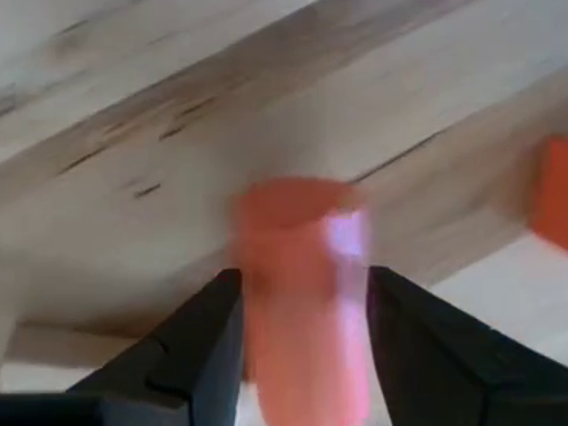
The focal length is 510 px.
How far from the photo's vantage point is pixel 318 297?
0.377 ft

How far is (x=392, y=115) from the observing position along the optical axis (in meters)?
0.14

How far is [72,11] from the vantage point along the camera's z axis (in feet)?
0.35

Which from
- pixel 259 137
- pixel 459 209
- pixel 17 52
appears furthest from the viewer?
pixel 459 209

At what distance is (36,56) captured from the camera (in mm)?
107

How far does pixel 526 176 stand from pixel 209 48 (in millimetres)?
101

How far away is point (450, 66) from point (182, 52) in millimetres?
70

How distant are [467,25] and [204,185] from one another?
0.08 metres

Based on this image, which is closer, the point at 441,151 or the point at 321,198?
the point at 321,198

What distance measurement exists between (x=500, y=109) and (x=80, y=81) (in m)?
0.11

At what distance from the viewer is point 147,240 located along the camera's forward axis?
0.13 m

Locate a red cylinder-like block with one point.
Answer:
(298, 328)

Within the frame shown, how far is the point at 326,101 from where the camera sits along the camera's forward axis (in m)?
0.13

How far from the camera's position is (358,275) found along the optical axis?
0.12 metres

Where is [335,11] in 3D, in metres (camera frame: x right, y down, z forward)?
(0.012, -0.049, 0.121)

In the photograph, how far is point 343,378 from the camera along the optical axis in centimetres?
12.2

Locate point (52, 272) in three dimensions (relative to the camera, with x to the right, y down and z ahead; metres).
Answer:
(-0.059, 0.015, 0.125)

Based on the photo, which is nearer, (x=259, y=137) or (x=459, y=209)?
(x=259, y=137)
